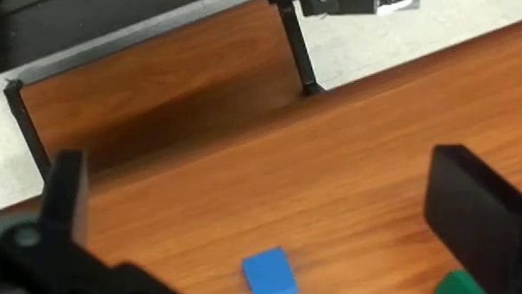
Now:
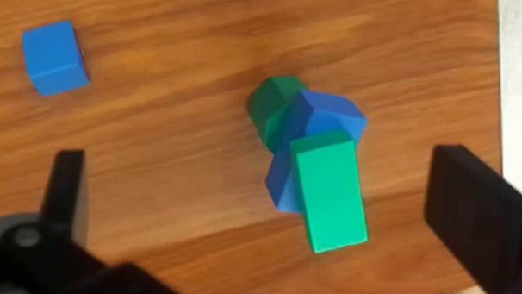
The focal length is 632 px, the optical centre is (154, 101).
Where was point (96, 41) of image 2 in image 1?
[303, 260]
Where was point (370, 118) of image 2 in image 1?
out of view
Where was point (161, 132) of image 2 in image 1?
out of view
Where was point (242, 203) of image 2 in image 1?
out of view
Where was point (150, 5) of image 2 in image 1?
[346, 228]
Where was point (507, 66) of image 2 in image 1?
out of view
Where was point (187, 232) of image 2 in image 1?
out of view
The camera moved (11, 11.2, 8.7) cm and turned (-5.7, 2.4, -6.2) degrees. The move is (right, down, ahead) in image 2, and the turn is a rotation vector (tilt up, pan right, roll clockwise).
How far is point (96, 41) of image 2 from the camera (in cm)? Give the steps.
Match in image 1: (303, 260)
Lens distortion: small
With the camera's turn undone = (303, 260) rotated by (5.7, -2.4, 6.2) degrees = (258, 207)
Parallax in y = 207 - 41 = 166 px
Pixels from centre = 207 - 101 = 106 px
Depth = (focal length * move down - pixels from centre * move ahead) / parallax = (632 * 11.2 - 106 * 8.7) / 166 = (7078.4 - 922.2) / 166 = 6156.2 / 166 = 37.1 cm
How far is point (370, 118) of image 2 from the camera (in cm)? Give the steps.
Match in image 1: out of view, so can't triangulate
Depth: about 39.7 cm
